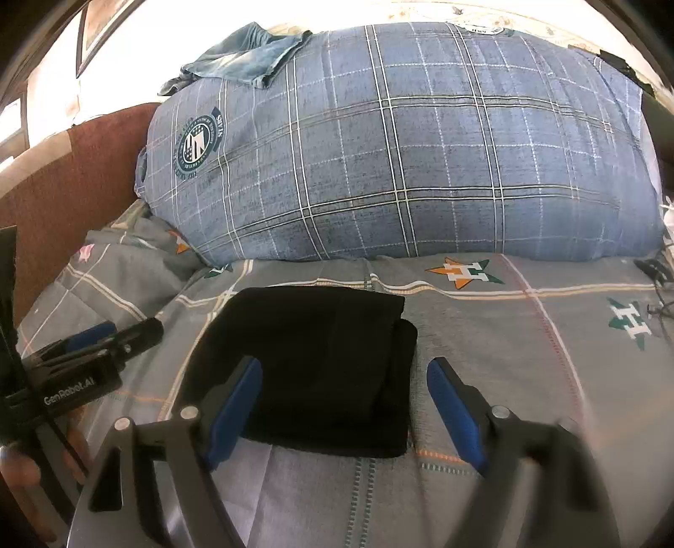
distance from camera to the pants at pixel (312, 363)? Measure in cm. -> 19.0
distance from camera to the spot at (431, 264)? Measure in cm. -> 37.7
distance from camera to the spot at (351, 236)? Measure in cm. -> 42.8
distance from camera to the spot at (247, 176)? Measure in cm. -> 42.4
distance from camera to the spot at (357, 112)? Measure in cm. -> 34.8
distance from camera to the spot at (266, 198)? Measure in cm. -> 42.5
